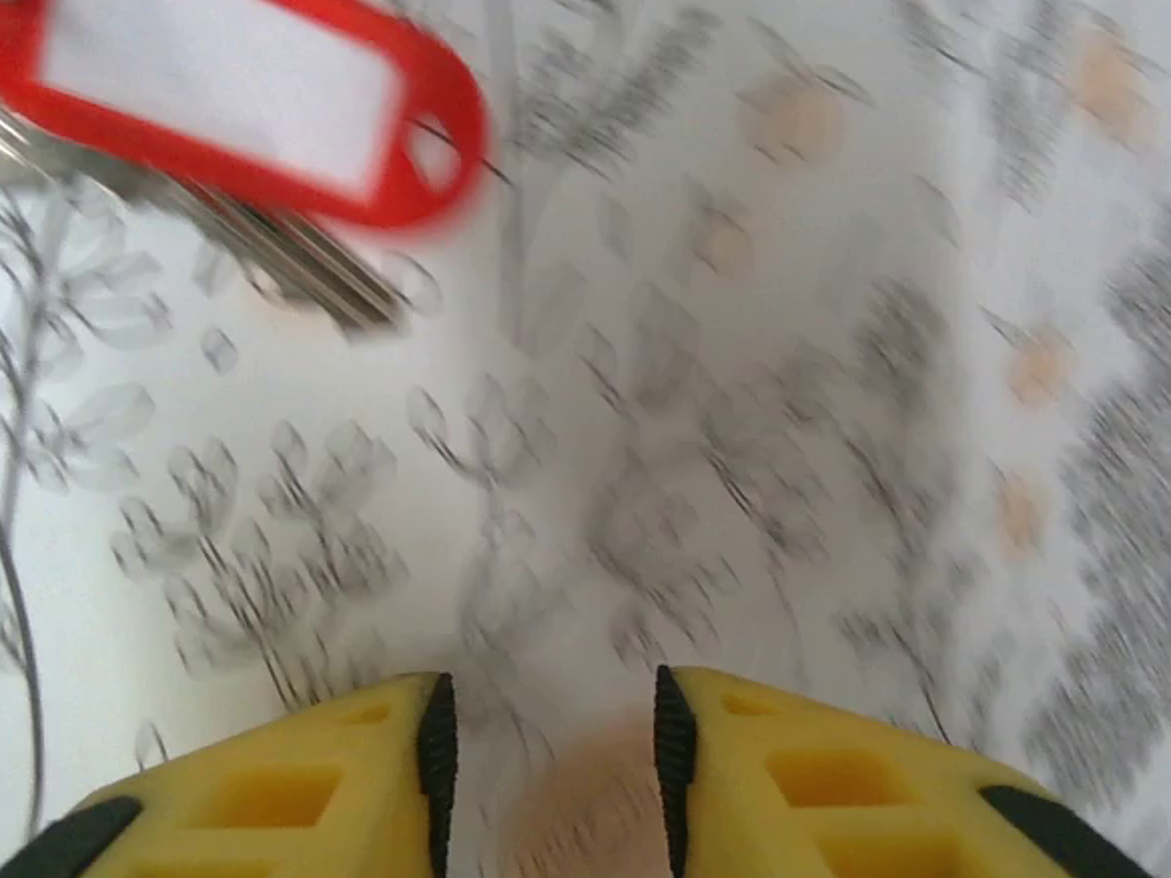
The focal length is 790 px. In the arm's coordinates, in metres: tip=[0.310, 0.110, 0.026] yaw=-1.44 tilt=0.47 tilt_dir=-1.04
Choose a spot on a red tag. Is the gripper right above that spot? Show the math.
Red tag: pixel (173, 49)
Spot straight below the gripper: (512, 651)
Error right in the image: about -0.033 m
Error up in the image: about 0.073 m
Image right, in the arm's axes = (cos(yaw), sin(yaw)) = (cos(-1.44), sin(-1.44)) = (0.130, -0.991)
Image up, in the arm's axes = (-sin(yaw), cos(yaw)) = (0.991, 0.130)
Move = error right * image right + error up * image up = -0.033 * (0.130, -0.991) + 0.073 * (0.991, 0.130) = (0.068, 0.042) m
Goal = tip + move = (0.310, 0.110) + (0.068, 0.042) = (0.378, 0.152) m
Length of the move = sqrt(0.068^2 + 0.042^2) = 0.080 m
Lined up (within 0.02 m)? 0.080 >= 0.02, so no
